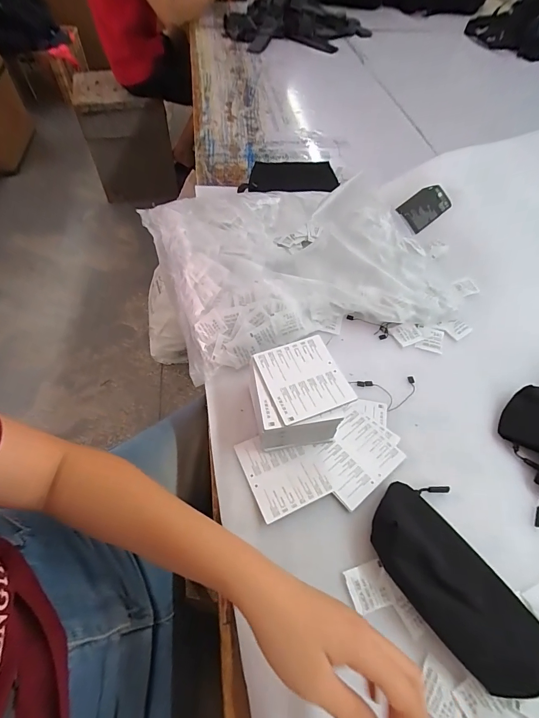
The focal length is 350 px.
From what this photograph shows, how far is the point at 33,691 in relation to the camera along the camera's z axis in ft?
0.781

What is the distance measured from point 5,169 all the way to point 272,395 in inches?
101.82

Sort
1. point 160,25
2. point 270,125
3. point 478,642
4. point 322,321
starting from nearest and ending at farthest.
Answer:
point 478,642
point 322,321
point 270,125
point 160,25

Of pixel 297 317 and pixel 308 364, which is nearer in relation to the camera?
pixel 308 364

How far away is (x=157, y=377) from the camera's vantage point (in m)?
1.338

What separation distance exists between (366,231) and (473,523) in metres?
0.478

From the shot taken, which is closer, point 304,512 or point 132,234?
point 304,512

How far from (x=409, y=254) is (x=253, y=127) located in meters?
0.638

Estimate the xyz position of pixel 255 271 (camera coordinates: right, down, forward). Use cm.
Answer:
(-2.0, -12.9, 51.0)

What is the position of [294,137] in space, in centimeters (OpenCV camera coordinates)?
(6.6, -59.0, 92.7)

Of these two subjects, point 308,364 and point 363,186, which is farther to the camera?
point 363,186

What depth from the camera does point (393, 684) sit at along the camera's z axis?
8.54 inches

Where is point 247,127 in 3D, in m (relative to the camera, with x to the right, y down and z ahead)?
(-0.060, -0.634, 0.951)

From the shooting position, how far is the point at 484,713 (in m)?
0.301

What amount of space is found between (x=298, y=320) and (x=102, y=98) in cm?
180.6

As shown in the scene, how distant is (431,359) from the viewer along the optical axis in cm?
52.4

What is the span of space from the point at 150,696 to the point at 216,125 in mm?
1118

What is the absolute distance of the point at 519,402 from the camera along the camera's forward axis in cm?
46.8

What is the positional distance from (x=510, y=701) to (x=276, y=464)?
289mm

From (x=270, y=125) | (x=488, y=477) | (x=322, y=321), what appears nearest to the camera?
(x=488, y=477)

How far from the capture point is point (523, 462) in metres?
0.437

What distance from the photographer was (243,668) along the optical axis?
0.317m

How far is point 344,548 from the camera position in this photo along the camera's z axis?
1.228 feet
